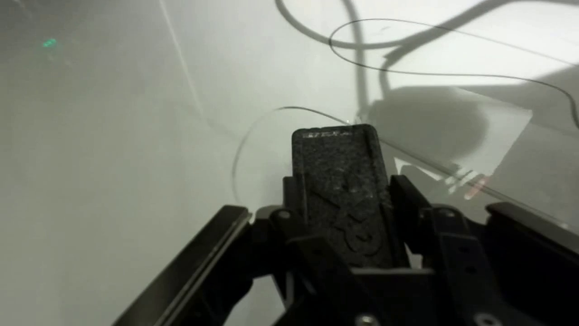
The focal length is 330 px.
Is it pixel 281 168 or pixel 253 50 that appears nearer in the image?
pixel 281 168

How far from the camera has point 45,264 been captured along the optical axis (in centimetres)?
22.0

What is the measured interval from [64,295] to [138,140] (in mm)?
122

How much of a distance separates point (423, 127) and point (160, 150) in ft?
0.660

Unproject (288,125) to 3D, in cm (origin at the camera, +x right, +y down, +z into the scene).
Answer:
(0.0, -3.0, 25.7)

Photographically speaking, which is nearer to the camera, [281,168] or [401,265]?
[401,265]

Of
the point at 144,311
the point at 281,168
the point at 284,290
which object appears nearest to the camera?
the point at 144,311

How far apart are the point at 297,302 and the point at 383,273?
2.7 centimetres

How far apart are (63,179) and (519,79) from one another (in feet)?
1.214

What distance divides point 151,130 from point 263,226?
0.639ft

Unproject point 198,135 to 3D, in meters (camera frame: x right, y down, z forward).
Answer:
(-0.072, -0.023, 0.265)

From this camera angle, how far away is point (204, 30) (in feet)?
1.204

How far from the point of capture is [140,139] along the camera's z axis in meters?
0.273

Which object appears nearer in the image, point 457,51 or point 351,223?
point 351,223

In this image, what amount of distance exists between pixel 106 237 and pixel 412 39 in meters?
0.305

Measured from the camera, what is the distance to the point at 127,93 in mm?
316

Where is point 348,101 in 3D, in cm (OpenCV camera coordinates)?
(4.8, -5.0, 26.7)

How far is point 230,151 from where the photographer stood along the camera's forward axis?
0.820 ft

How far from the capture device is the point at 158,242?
0.213 m

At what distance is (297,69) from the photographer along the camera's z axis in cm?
30.0

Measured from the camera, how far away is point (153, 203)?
9.11 inches

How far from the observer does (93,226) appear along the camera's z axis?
0.231 m

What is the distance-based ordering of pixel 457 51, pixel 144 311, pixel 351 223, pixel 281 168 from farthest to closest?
pixel 457 51 > pixel 281 168 > pixel 351 223 > pixel 144 311
